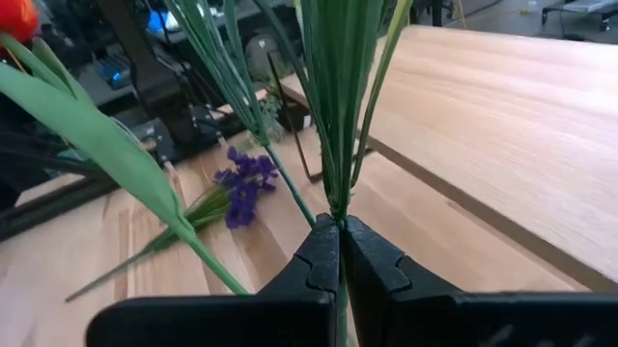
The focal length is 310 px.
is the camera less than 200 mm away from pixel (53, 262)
no
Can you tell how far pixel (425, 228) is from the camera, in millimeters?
327
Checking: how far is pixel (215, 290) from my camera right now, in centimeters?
33.0
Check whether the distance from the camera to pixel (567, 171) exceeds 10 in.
no
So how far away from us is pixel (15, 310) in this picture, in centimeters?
38.1
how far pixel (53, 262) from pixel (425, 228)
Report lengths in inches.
19.9
